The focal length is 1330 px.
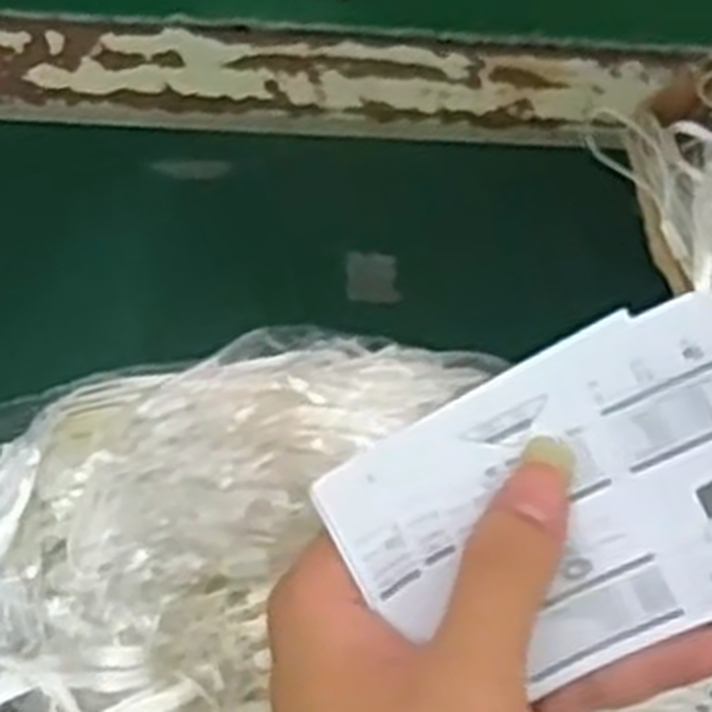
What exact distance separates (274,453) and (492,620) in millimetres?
98

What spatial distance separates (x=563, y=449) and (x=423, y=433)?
35 millimetres

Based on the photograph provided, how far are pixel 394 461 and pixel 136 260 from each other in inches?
6.55

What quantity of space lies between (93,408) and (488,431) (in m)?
0.127

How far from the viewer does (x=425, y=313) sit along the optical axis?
0.459 metres

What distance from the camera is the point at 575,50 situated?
21.12 inches

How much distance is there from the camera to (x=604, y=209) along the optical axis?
0.485 m

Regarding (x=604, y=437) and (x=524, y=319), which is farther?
(x=524, y=319)

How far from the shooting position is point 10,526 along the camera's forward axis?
0.369 m

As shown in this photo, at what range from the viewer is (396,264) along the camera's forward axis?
0.468m

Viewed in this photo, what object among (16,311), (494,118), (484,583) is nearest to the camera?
(484,583)

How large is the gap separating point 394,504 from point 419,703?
0.053 m

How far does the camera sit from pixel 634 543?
13.27 inches

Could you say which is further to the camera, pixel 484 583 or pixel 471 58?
pixel 471 58

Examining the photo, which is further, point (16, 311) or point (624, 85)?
point (624, 85)

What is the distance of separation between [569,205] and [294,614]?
221mm

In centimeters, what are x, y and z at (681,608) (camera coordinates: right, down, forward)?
(7.7, 6.0, 33.5)

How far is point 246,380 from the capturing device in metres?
0.401

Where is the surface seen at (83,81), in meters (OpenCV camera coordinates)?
(-0.100, -0.101, 0.474)

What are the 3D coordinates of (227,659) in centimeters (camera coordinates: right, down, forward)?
(-3.5, 8.2, 36.5)

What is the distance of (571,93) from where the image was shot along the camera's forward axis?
1.690ft

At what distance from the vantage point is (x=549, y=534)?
324mm

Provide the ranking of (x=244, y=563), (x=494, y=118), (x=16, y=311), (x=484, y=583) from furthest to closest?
(x=494, y=118), (x=16, y=311), (x=244, y=563), (x=484, y=583)
